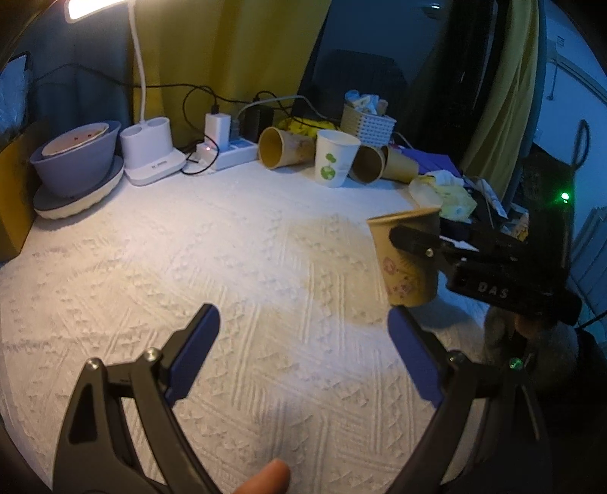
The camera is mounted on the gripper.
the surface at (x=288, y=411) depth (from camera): 0.130 m
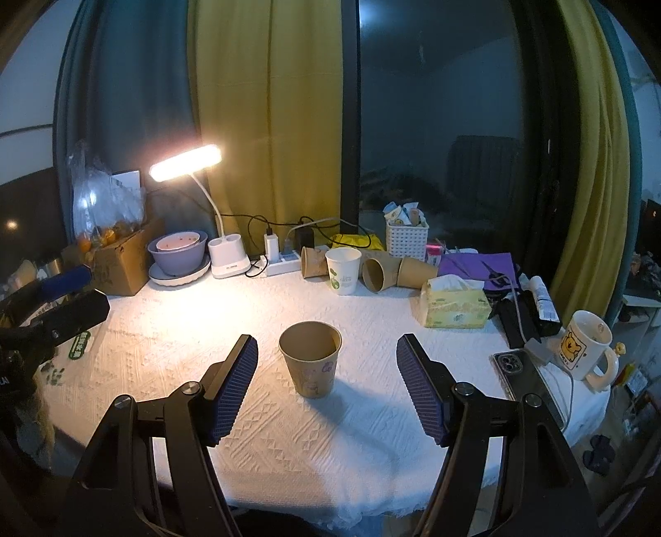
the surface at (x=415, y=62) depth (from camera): 0.541 m
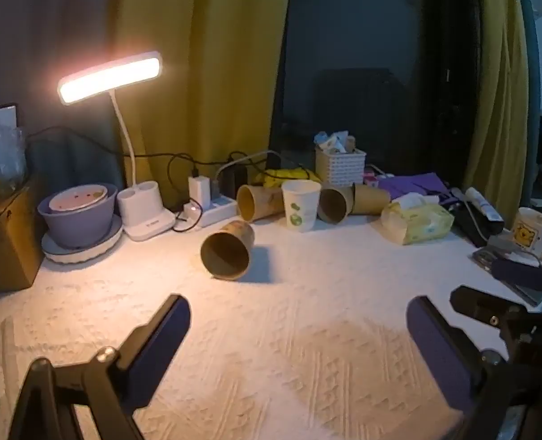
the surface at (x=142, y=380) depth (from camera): 0.070 m
